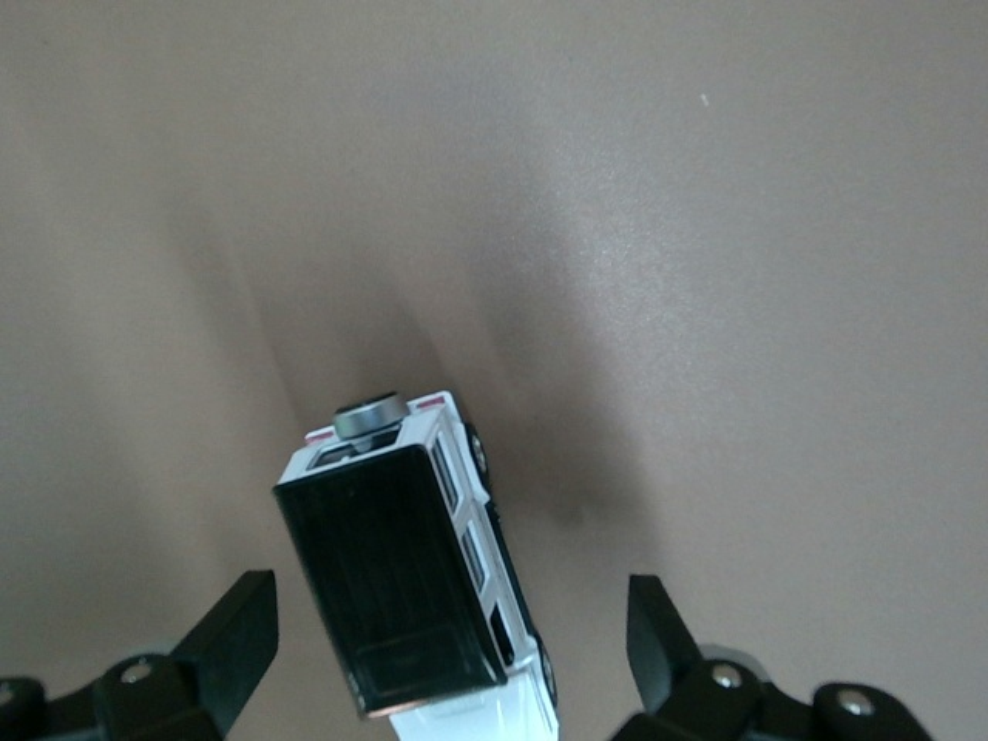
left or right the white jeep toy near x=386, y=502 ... left
